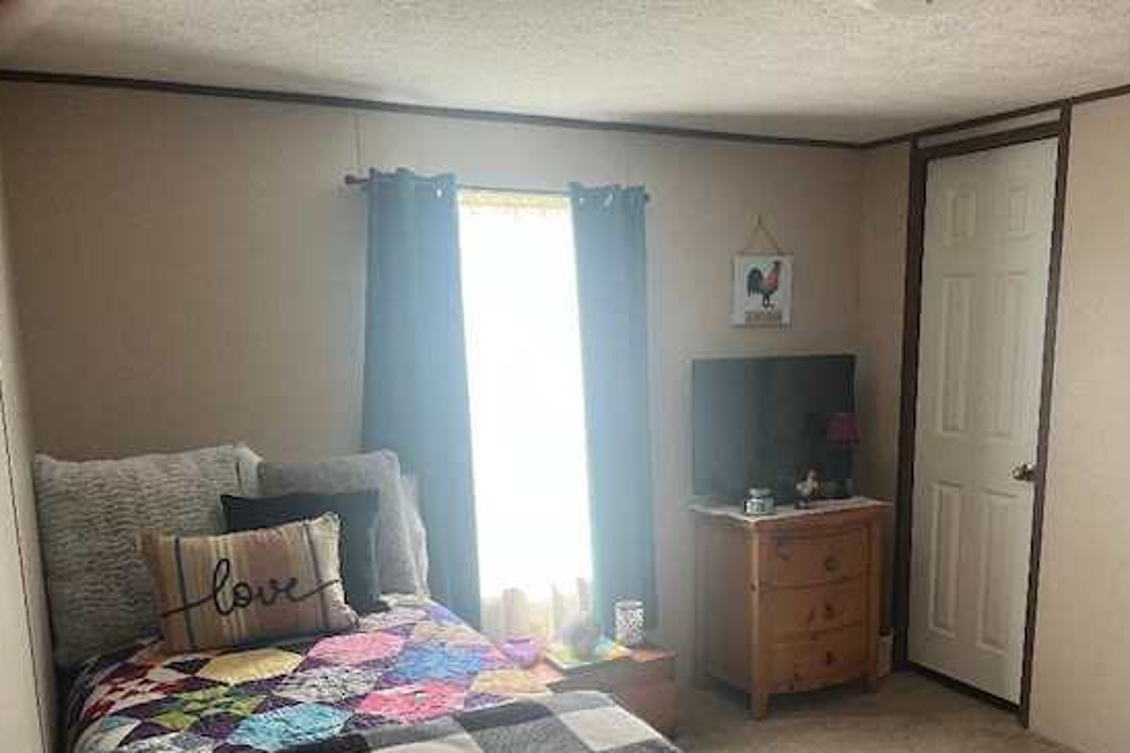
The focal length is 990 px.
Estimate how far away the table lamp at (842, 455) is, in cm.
405.9
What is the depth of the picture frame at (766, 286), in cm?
404.7
